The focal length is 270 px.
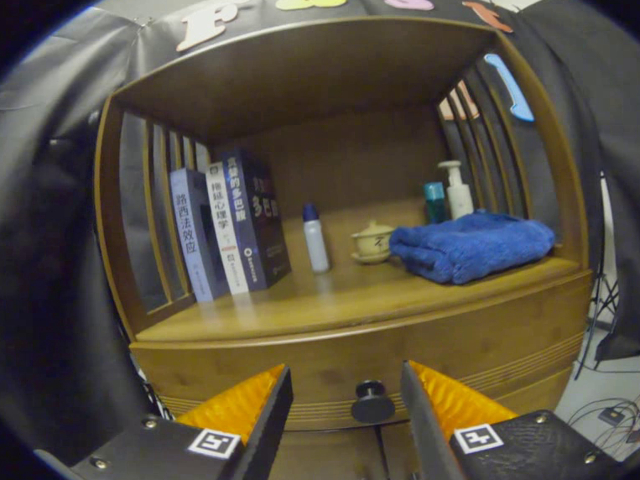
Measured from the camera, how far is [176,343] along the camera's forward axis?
0.818 ft

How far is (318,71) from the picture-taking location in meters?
0.360

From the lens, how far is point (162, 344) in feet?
0.817

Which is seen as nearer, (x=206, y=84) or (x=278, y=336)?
(x=278, y=336)

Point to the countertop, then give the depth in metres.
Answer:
(308,297), 0.331 metres

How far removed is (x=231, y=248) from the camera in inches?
17.17

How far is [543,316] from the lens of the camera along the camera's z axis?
0.664 feet

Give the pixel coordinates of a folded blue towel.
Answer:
(472, 244)

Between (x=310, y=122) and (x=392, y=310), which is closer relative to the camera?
(x=392, y=310)

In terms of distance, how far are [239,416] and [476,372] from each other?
0.786 feet

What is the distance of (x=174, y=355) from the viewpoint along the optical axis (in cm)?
23.8

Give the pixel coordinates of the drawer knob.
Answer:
(372, 401)

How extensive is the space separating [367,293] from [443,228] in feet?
0.480

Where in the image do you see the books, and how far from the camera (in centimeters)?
(228, 228), 43.5 centimeters

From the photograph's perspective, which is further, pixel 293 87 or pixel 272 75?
pixel 293 87

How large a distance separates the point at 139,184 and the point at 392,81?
636 millimetres

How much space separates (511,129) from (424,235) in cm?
23.5

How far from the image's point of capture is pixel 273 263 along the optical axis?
0.480m

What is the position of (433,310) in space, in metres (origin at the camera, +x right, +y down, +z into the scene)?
(0.100, 0.071, 0.222)

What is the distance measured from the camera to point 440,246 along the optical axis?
0.876ft

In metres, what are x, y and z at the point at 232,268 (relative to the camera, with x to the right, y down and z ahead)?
(-0.145, 0.051, 0.438)
